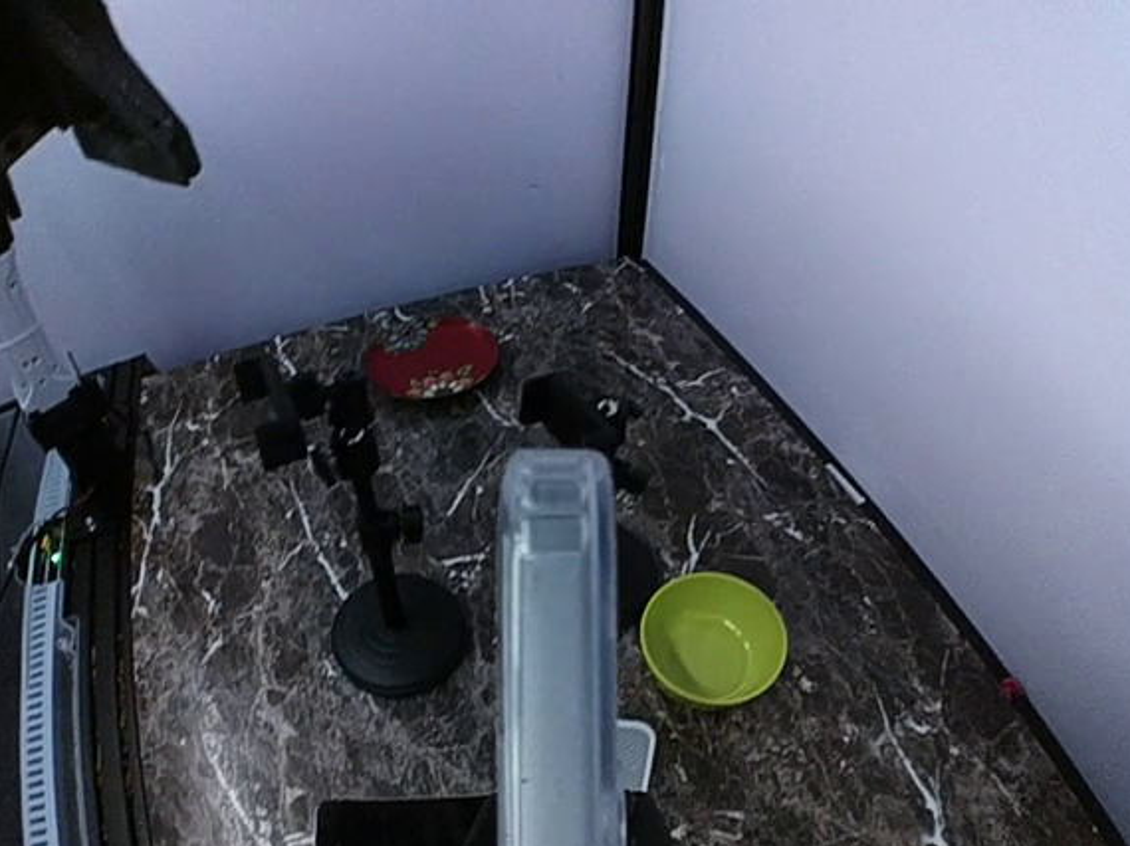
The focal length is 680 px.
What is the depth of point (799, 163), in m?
0.625
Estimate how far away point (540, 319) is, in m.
0.845
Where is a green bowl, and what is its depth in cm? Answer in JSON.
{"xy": [714, 634], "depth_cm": 53.3}
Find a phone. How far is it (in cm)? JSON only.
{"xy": [375, 843], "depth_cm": 41.9}
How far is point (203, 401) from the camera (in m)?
0.731
